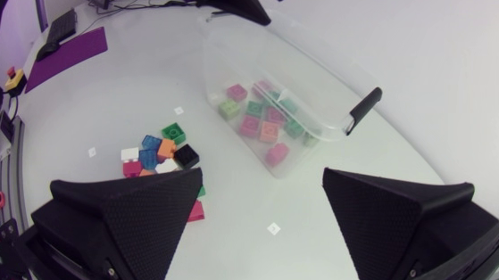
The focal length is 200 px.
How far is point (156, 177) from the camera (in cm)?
6.8
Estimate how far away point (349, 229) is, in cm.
7.4
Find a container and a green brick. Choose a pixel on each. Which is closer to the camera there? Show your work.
Container: at (289, 94), depth ≈ 20.4 cm
Green brick: at (172, 132), depth ≈ 32.7 cm
Depths: 20.4 < 32.7
Answer: container
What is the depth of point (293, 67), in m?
0.399
